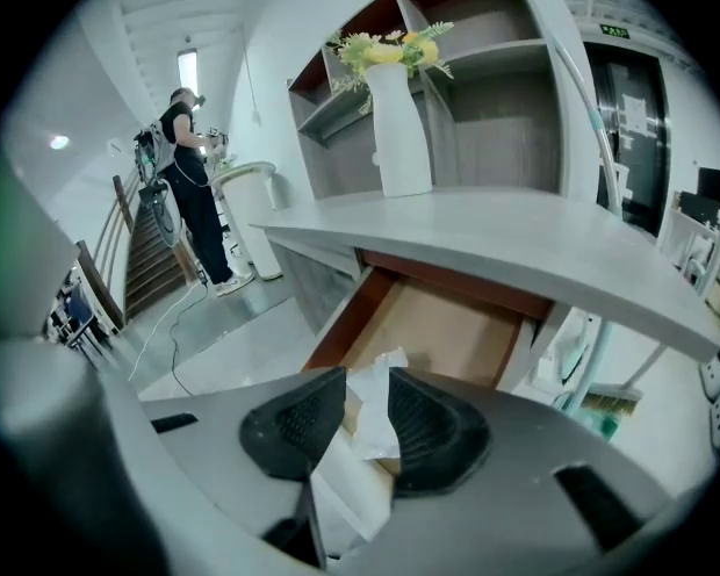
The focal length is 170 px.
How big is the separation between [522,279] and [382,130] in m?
0.324

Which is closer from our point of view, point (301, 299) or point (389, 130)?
point (389, 130)

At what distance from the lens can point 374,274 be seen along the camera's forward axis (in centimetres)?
23.0

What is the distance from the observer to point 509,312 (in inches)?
6.20

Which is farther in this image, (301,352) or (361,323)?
(301,352)

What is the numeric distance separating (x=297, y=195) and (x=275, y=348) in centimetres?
108.6

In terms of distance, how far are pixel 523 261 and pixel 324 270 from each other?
901 mm

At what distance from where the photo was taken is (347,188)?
2.413 ft

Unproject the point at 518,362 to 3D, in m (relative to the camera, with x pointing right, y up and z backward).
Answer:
(0.126, -0.061, -0.104)

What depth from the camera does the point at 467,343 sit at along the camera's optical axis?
6.80 inches

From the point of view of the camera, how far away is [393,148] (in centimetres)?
24.5

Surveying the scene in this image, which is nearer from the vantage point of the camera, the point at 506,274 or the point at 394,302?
the point at 506,274

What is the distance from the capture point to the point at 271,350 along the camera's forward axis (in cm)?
65.5

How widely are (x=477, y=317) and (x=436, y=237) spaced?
14.1cm

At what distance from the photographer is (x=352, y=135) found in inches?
21.87

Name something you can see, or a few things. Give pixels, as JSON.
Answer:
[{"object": "paper", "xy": [373, 424]}]

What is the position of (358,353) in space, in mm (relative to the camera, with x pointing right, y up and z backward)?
(-3, -95, -246)

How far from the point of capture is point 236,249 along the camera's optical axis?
2.449 meters
